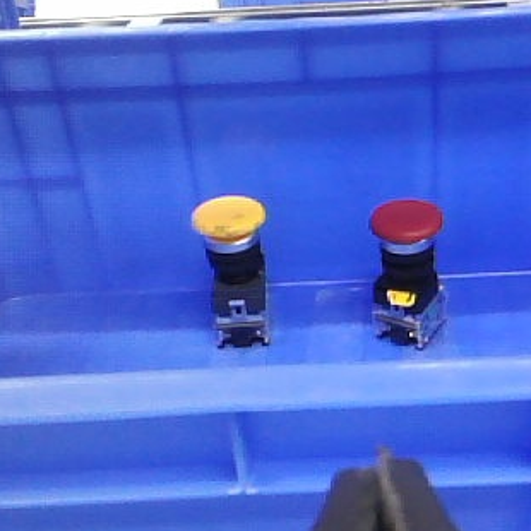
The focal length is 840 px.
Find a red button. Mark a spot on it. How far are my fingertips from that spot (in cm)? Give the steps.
Where the fingertips would meet: pixel (385, 528), depth ≈ 11.7 cm
Red button: pixel (399, 221), depth ≈ 43.6 cm
Ahead = object depth − fingertip depth = 43.6 − 11.7 = 31.9 cm
Right of the fingertips ≈ 1.6 cm
Down from the fingertips ≈ -7.1 cm
Total distance = √(ahead² + right² + down²) = √(31.9² + 1.6² + (-7.1)²) = 32.7 cm
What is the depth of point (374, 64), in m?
0.451
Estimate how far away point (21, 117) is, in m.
0.465
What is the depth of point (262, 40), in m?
0.443
